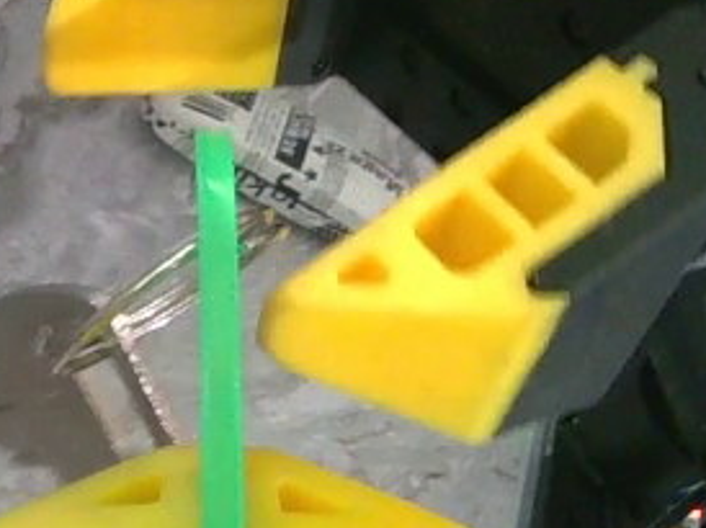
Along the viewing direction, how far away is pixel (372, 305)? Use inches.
Approx. 5in
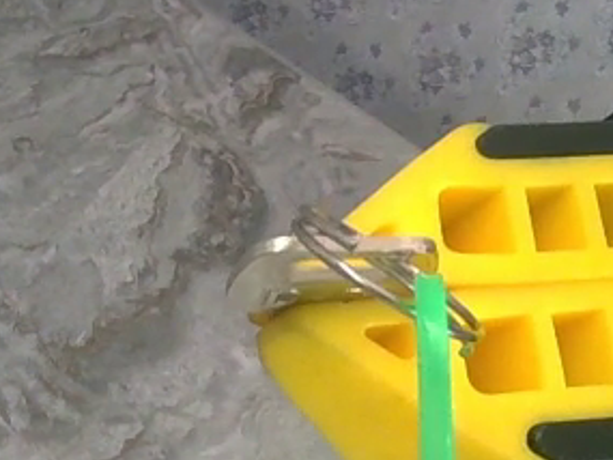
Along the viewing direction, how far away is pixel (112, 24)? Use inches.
Approx. 26in
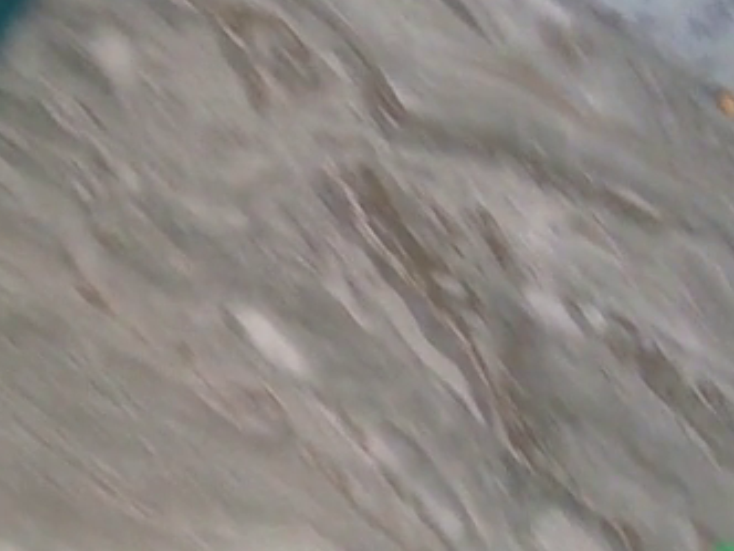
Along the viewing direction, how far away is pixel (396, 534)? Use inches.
Approx. 12in
